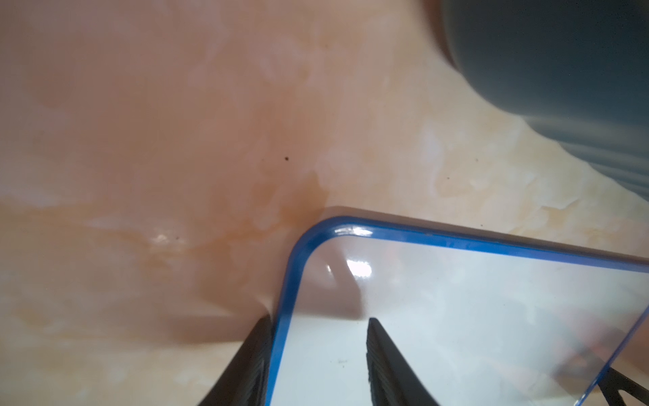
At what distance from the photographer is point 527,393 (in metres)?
0.177

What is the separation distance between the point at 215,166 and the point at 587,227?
19.2cm

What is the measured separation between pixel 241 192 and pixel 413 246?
0.075 m

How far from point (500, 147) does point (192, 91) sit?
114 mm

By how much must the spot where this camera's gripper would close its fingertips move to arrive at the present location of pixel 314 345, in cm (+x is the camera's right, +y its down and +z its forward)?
(-0.3, 1.3, 0.9)

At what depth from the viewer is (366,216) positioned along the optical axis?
90mm

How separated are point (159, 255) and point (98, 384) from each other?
0.186ft

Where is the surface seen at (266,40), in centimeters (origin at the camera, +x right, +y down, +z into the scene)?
(-1.5, -4.1, 6.3)

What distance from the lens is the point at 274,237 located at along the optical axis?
8.3cm

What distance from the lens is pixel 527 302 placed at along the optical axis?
0.136 m

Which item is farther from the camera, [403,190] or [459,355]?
[459,355]

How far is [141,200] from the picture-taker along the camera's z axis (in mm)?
68

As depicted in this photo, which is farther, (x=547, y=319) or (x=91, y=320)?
(x=547, y=319)

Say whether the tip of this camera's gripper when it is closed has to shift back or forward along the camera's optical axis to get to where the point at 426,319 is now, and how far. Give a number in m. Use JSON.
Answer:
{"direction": "forward", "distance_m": 0.023}

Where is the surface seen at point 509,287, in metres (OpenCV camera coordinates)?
(0.105, 0.046, 0.127)

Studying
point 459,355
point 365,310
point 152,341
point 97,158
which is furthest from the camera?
point 459,355

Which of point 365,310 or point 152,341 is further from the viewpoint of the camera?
point 365,310

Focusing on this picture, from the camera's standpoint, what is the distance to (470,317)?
12.7cm

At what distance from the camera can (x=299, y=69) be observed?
0.220 feet

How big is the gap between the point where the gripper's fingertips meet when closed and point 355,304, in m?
0.018

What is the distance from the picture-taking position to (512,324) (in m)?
0.140

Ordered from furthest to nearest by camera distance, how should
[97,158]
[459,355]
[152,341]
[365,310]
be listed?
[459,355]
[365,310]
[152,341]
[97,158]

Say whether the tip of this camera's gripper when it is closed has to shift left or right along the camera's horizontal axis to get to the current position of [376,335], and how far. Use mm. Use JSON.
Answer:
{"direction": "right", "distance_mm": 20}

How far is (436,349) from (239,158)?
142 mm

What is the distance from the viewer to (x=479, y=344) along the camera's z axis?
138mm

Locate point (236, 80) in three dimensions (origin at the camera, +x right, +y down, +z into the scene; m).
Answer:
(-0.024, -0.031, 0.064)

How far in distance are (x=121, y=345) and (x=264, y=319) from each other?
0.050 meters
